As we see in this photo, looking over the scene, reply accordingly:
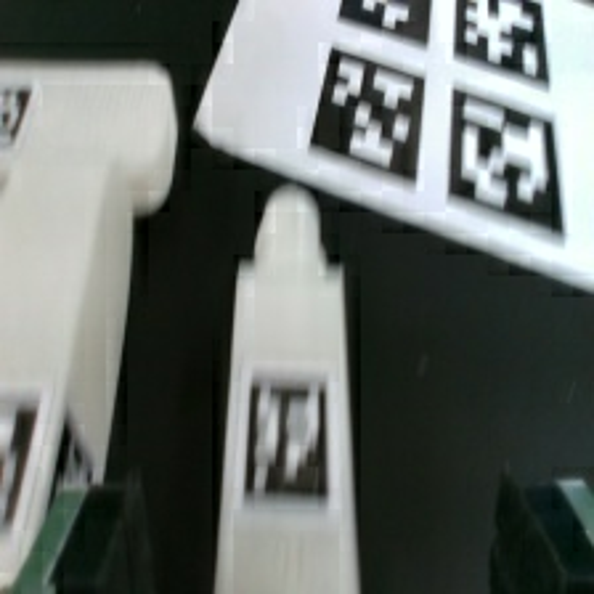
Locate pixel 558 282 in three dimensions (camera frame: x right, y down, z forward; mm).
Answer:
(100, -2, 163)

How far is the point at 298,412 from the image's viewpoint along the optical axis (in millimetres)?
105

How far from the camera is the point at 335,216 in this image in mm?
171

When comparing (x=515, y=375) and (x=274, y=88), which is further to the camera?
(x=274, y=88)

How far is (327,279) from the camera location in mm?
122

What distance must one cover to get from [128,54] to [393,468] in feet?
0.540

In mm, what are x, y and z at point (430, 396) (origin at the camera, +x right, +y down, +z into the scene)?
(44, 20, 143)

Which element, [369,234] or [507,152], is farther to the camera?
[507,152]

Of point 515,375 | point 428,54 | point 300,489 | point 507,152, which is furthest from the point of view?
point 428,54

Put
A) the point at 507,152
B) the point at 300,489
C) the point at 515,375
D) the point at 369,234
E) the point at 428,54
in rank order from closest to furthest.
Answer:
the point at 300,489 → the point at 515,375 → the point at 369,234 → the point at 507,152 → the point at 428,54

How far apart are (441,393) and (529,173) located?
8.3 centimetres

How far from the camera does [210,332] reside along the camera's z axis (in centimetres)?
14.8

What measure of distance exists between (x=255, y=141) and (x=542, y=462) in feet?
0.424

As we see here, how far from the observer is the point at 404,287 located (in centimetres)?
16.0

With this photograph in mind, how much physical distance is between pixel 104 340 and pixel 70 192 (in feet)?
0.091

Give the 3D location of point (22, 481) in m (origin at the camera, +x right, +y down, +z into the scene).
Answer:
(-0.064, 0.024, 0.096)

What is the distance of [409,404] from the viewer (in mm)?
142

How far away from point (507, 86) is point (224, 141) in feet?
0.454

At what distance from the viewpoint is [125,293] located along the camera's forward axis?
0.147 m

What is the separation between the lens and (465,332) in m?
0.153

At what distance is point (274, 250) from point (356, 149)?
0.073 meters

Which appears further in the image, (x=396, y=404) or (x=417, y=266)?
(x=417, y=266)

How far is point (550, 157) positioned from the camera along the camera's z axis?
0.620ft
